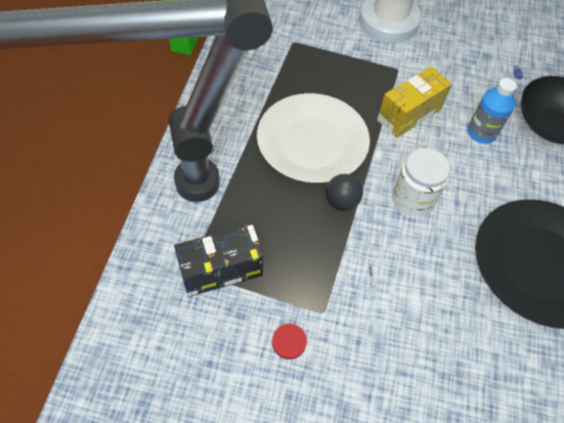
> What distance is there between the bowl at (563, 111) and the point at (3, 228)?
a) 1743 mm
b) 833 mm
a
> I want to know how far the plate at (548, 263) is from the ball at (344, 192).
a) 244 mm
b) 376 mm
b
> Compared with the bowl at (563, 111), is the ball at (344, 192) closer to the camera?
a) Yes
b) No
a
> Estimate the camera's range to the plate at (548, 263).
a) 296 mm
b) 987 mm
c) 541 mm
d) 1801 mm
b
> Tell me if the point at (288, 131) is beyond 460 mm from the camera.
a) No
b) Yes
b
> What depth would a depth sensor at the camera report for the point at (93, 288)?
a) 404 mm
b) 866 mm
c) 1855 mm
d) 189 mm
c
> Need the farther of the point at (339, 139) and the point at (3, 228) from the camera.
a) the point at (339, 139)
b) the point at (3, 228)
b
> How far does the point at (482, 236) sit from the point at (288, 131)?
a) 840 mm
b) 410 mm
b
